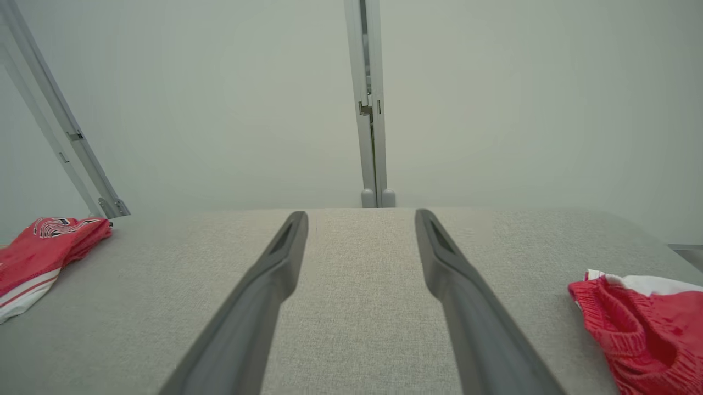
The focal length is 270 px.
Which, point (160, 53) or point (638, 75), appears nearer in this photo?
point (638, 75)

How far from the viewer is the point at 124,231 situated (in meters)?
0.51

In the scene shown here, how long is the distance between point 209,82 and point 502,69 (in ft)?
2.55

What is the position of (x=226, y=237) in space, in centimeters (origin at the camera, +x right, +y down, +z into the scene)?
(-20.7, 6.7, 44.9)

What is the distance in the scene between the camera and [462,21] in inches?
23.65

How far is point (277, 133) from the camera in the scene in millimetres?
807

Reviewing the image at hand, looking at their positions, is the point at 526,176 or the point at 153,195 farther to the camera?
the point at 153,195

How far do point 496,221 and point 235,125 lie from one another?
745mm

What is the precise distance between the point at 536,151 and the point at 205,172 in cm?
100.6

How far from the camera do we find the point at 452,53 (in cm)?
63.5

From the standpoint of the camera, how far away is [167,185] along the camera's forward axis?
96.8 cm

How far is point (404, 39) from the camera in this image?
2.108 ft

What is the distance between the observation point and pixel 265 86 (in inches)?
29.43

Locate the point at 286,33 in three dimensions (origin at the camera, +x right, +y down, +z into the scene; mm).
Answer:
(-160, -414, 675)

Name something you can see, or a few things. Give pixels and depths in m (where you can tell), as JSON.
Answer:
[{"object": "jersey", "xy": [38, 249]}, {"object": "shorts", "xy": [648, 323], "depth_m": 0.198}]

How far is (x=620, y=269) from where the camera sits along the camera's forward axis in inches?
12.30

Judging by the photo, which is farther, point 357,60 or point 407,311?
point 357,60

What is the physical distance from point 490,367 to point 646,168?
3.110 feet
